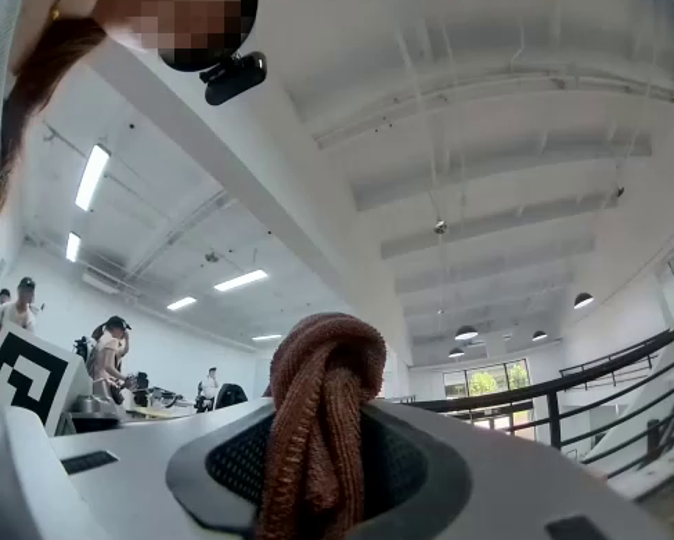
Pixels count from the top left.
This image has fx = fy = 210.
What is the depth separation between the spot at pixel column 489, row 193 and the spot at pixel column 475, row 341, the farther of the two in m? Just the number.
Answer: 3.27
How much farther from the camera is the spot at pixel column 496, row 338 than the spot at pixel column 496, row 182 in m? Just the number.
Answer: 3.19
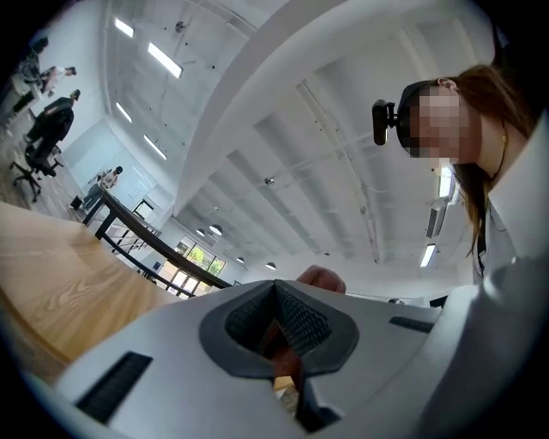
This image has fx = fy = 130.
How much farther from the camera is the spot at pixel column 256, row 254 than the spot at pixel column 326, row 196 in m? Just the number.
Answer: 4.98
